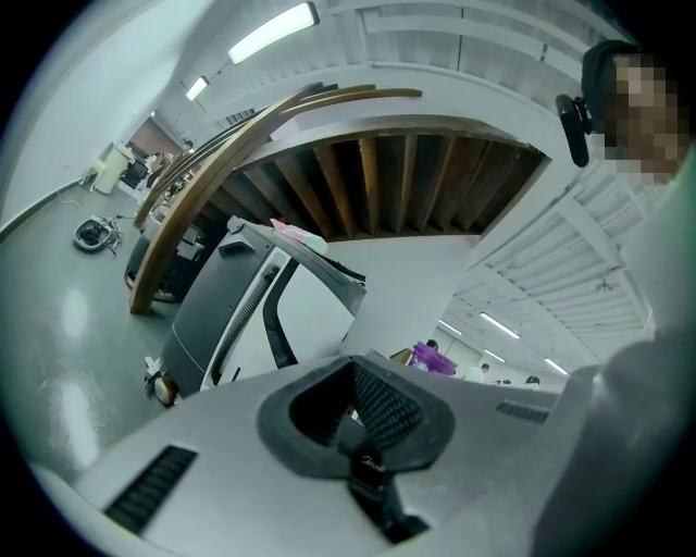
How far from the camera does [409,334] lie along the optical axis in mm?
1627

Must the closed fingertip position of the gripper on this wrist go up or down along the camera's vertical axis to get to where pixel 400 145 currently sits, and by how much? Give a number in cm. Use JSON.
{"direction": "up", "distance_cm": 85.1}

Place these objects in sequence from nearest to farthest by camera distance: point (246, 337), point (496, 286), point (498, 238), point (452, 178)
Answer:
point (246, 337), point (452, 178), point (498, 238), point (496, 286)

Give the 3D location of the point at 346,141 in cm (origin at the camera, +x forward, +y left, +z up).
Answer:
(84.7, 1.4, 82.9)

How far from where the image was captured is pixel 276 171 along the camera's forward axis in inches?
44.65

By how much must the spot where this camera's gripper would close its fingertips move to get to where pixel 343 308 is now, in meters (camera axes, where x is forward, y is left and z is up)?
(0.455, 0.027, -0.060)

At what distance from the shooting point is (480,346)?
4.575m

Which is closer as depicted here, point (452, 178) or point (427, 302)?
point (452, 178)

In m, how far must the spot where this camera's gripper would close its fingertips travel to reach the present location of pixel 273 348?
0.493

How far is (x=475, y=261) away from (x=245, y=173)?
2.788 meters

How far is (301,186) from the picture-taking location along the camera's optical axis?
1.203 metres

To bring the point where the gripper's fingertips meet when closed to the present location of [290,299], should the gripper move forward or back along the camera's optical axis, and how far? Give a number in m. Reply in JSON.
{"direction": "forward", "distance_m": 0.411}

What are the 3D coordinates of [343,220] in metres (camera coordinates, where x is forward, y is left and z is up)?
(1.592, 0.055, 0.559)

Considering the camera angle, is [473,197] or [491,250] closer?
[473,197]

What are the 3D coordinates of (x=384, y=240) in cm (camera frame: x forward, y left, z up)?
(188.0, -42.2, 41.2)

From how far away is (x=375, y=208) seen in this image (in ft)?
4.898

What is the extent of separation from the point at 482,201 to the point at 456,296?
3152 millimetres

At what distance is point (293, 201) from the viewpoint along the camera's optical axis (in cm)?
147.0

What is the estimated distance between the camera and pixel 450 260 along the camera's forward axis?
171.1 centimetres

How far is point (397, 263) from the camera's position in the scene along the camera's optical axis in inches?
70.78

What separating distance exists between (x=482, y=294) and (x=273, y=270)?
12.689 ft

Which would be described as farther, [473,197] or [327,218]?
[327,218]

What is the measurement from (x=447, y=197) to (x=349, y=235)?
1.106 meters

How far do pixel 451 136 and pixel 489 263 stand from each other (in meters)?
2.207

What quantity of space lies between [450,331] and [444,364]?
236.96 inches

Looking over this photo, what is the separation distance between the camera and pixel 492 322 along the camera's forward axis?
3.183m

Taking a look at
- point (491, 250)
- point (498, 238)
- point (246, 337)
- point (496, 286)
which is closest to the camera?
point (246, 337)
